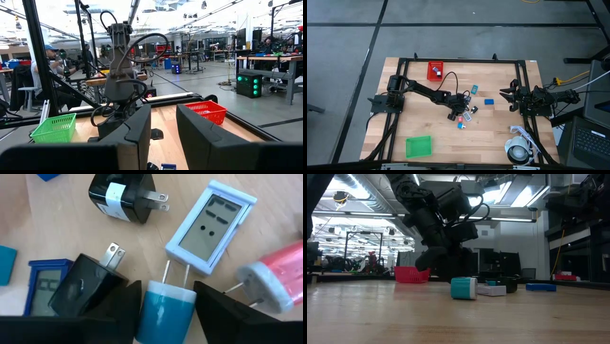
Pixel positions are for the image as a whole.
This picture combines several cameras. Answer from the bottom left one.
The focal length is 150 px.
How wide must the gripper open to fit around the display at 210,226 (meters)? Tell me briefly. The display at 210,226 measures 0.022 m across.
Depth to the pink-red plug at 279,275, please. I need it in meters. Use a full sentence. The pink-red plug at 279,275 lies at roughly 0.072 m from the camera.
How far apart, point to point, are the display at 210,226 and the pink-red plug at 279,275 (meters)? Use a full sentence. A straight line from the display at 210,226 to the pink-red plug at 279,275 would be 0.049 m long.
